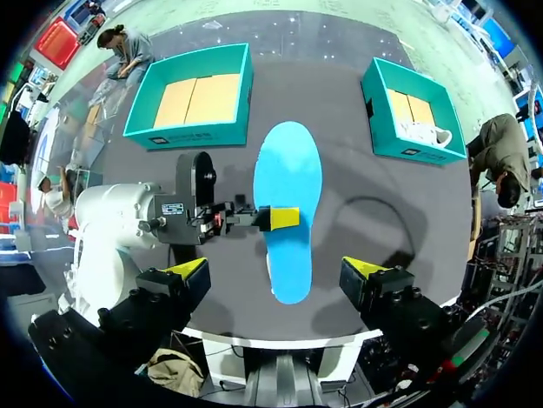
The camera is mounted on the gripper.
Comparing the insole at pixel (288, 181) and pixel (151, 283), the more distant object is the insole at pixel (288, 181).
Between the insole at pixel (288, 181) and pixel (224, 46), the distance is 51 centimeters.
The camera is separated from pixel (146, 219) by 20 centimeters.
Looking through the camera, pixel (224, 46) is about 39 centimeters away.
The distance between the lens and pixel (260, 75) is 53 centimeters.
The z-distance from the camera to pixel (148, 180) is 53 centimeters.
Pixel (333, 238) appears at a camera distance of 49 centimeters.
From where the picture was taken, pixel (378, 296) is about 7 centimeters away.
